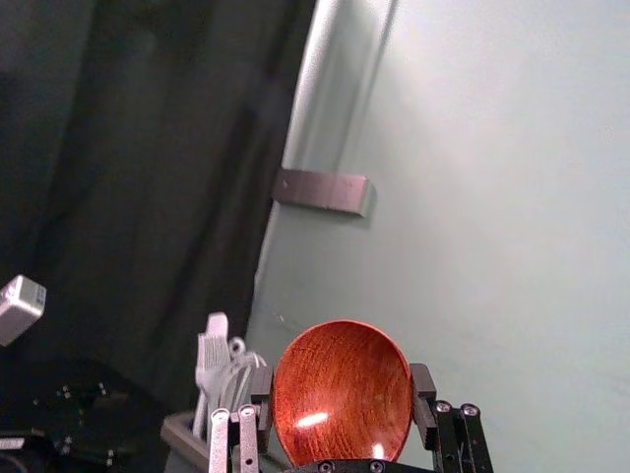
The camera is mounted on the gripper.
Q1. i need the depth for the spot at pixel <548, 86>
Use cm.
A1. Roughly 75.1cm

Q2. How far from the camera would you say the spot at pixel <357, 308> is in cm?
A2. Roughly 86.6cm

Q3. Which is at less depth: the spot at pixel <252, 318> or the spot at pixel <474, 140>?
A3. The spot at pixel <474, 140>

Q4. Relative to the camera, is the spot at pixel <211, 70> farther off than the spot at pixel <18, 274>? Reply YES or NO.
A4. YES

